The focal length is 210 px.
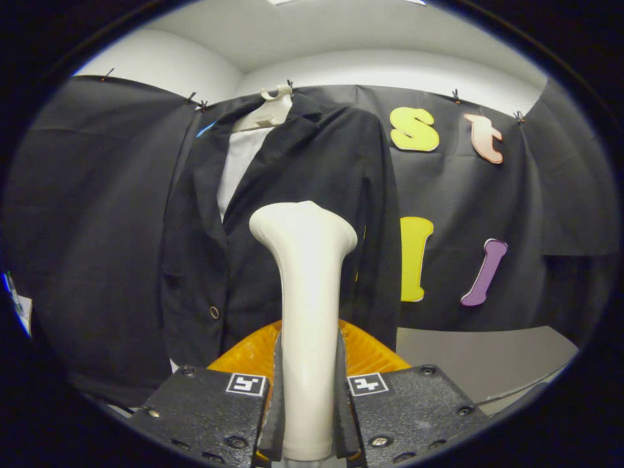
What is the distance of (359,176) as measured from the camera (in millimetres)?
270

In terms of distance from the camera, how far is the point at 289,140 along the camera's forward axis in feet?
0.905

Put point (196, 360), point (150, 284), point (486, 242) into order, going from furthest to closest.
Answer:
point (150, 284) > point (486, 242) > point (196, 360)

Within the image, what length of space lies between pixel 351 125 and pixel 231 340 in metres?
0.433

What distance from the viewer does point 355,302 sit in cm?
27.1

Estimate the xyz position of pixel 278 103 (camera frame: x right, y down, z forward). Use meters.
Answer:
(-0.069, -0.310, 0.345)

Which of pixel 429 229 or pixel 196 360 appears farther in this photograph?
pixel 429 229

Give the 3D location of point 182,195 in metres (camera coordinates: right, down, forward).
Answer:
(-0.235, -0.081, 0.323)

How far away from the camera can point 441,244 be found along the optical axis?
61.3 centimetres

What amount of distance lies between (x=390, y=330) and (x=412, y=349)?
161 mm

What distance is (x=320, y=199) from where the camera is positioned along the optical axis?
10.47 inches

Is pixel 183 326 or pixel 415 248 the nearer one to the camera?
pixel 183 326

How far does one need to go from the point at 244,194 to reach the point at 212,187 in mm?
72

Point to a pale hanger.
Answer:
(271, 110)

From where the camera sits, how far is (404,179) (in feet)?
2.140

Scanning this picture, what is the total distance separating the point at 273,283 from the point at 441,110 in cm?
96.2

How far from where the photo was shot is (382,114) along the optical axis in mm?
674

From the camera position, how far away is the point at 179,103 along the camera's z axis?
0.765 metres
